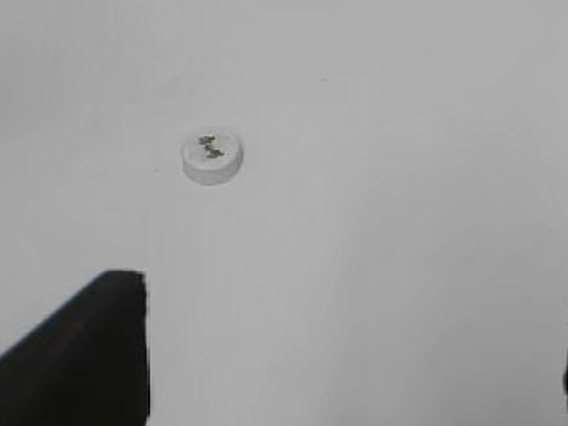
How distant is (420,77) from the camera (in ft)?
1.510

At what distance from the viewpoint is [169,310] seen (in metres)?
0.390

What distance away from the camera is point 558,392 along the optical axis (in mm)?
359

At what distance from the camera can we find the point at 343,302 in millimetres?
388

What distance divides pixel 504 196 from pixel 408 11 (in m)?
0.140

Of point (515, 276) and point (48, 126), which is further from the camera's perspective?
point (48, 126)

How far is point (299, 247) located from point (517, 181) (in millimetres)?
117

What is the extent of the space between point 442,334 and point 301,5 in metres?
0.223

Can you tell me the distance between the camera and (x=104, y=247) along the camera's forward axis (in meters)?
0.409

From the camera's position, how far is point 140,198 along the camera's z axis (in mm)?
424

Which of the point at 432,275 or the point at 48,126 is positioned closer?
the point at 432,275

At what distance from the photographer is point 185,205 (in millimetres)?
421

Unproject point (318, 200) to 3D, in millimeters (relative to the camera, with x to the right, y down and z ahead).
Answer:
(17, -6, 419)

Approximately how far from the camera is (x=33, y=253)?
41.0 centimetres

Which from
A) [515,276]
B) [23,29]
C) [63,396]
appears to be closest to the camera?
[63,396]

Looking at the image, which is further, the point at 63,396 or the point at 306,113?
the point at 306,113

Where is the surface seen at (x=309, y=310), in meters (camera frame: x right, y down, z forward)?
(0.012, 0.045, 0.387)

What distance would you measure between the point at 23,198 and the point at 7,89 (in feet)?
0.245

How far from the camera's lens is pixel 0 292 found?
1.312 ft

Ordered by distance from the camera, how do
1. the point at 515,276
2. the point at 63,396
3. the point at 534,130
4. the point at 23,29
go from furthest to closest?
the point at 23,29, the point at 534,130, the point at 515,276, the point at 63,396

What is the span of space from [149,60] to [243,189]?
0.105 metres

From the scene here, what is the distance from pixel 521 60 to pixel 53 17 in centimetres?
27.1

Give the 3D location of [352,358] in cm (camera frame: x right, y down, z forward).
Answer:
(3.0, 6.4, 37.3)
